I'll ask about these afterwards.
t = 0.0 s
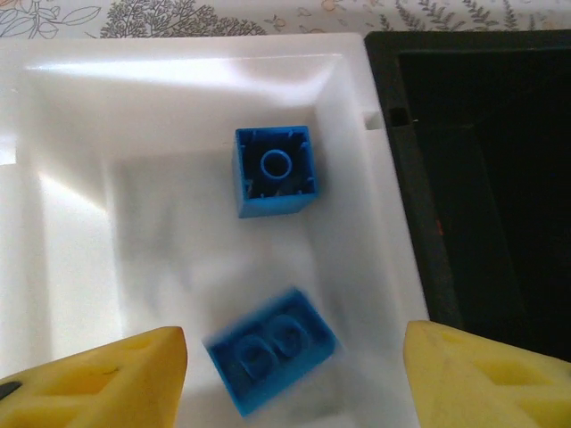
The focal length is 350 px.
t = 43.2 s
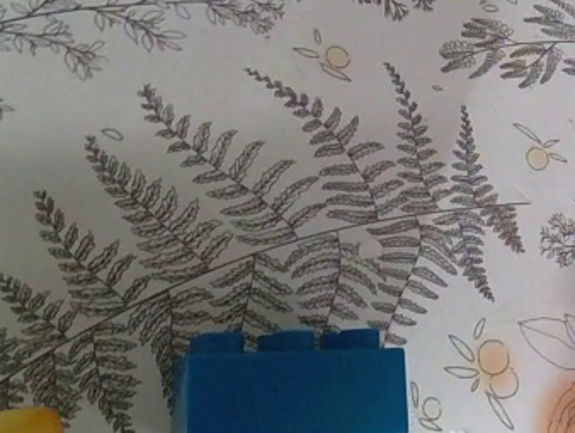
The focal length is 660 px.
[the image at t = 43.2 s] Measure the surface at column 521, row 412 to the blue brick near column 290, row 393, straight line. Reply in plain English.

Straight-line distance, the surface at column 521, row 412 to the blue brick near column 290, row 393: 3.3 inches.

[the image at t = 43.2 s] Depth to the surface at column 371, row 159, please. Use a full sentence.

The distance between the camera and the surface at column 371, row 159 comes out to 7.6 inches.

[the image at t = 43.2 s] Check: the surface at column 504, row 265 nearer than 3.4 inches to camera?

no

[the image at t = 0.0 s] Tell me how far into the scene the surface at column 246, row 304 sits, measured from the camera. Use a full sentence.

In camera coordinates, the surface at column 246, row 304 has a depth of 6.8 inches.

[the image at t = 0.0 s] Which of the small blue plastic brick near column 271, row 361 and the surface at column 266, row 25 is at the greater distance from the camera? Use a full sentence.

Measured from the camera, the farther of the small blue plastic brick near column 271, row 361 and the surface at column 266, row 25 is the surface at column 266, row 25.

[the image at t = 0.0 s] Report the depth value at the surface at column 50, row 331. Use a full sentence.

The distance between the camera and the surface at column 50, row 331 comes out to 3.8 inches.

